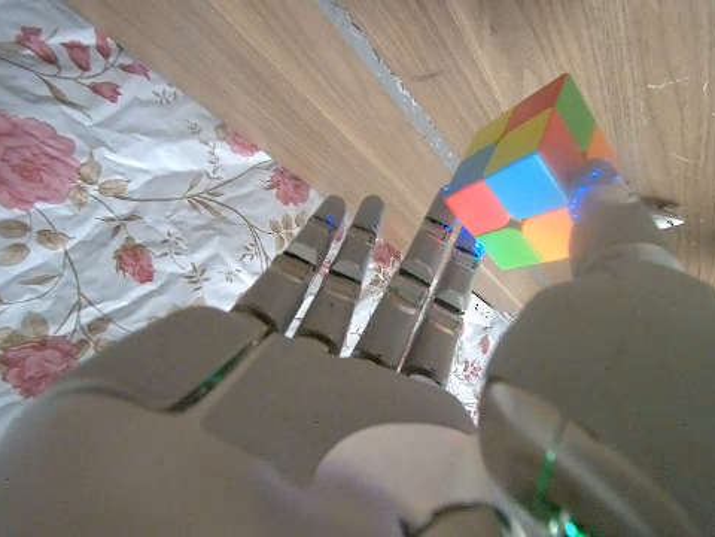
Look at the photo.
The camera sees the cube @ [532, 170] at a depth of 10.7 centimeters.
Looking through the camera, the surface at [245, 281] is about 46.8 centimeters away.
Of the surface at [206, 252] and the surface at [243, 51], nearest the camera position is the surface at [243, 51].
The camera is separated from the surface at [21, 351] by 35.3 centimeters.
Measured in 3D, the distance from the surface at [21, 351] to the cube @ [532, 170] is 45.8 centimeters.
